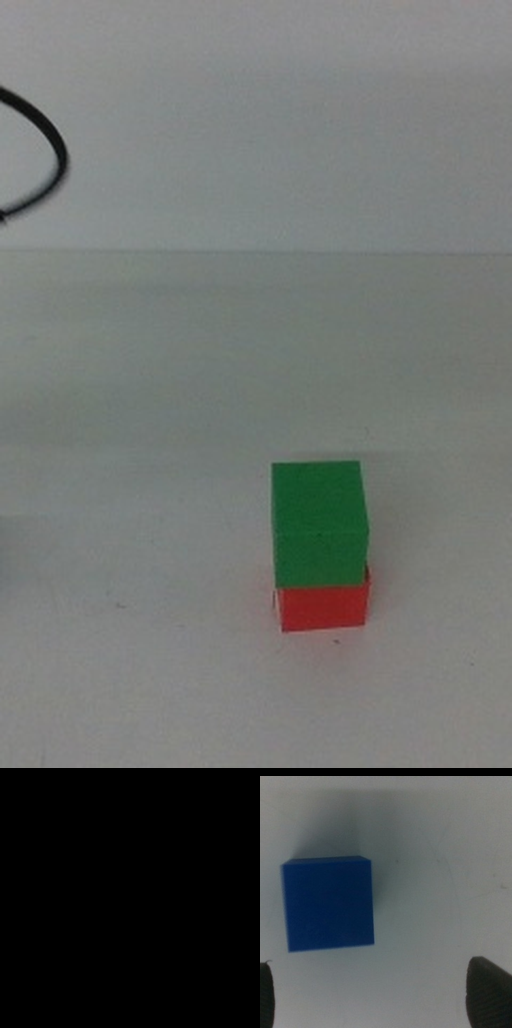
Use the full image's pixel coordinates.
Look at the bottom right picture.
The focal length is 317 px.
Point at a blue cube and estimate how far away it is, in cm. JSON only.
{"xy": [328, 903], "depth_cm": 17.7}
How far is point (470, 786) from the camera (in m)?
0.23
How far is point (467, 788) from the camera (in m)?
0.23
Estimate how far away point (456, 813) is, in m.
0.23
